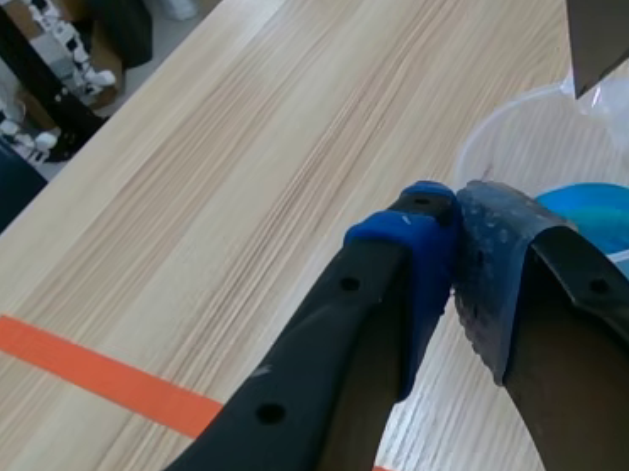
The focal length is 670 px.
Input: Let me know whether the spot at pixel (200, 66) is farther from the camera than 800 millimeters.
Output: No
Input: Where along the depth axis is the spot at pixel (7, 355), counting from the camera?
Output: Its depth is about 404 millimeters.
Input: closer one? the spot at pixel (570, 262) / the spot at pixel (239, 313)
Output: The spot at pixel (570, 262) is in front.
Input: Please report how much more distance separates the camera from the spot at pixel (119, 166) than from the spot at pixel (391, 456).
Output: by 215 millimeters
